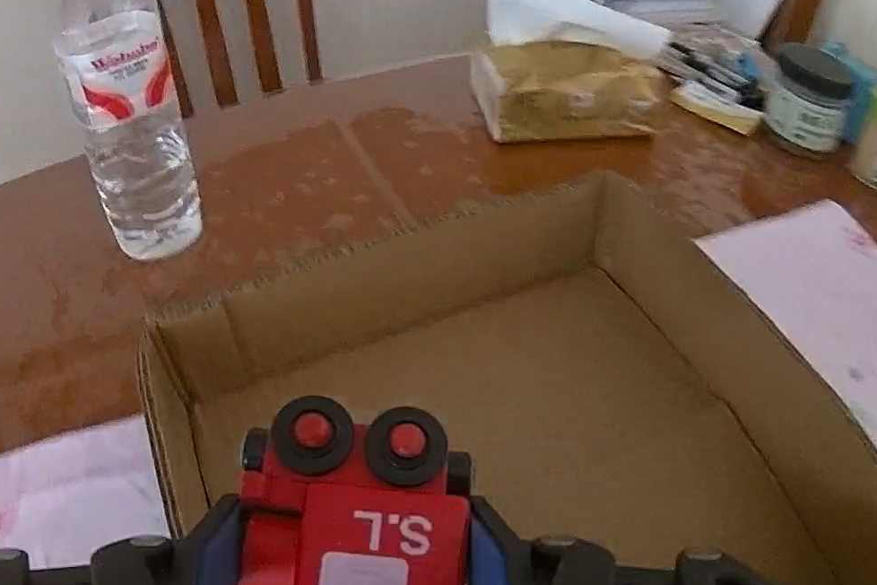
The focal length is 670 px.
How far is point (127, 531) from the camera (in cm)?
28.9
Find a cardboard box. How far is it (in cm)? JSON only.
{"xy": [623, 402], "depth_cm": 30.2}
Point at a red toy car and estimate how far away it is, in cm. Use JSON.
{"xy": [360, 516], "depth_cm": 13.3}
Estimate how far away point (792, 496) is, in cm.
24.8
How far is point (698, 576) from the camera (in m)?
0.09
